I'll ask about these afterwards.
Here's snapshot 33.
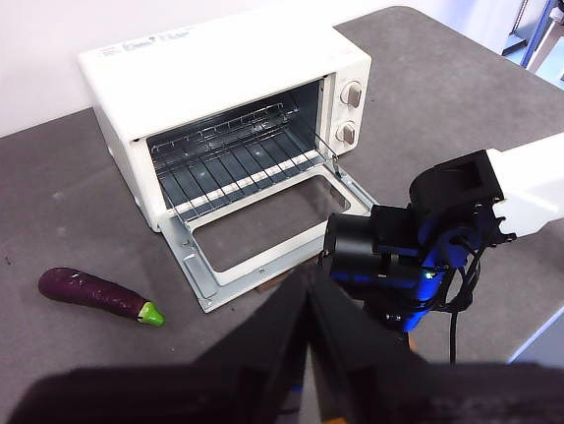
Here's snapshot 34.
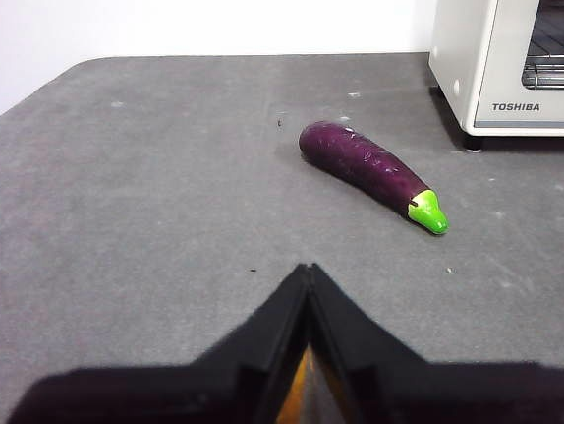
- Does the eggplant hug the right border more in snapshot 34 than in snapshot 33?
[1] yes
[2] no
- 1
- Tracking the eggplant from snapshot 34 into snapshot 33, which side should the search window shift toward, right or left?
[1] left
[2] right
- 1
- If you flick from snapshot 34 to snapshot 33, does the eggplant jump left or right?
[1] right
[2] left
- 2
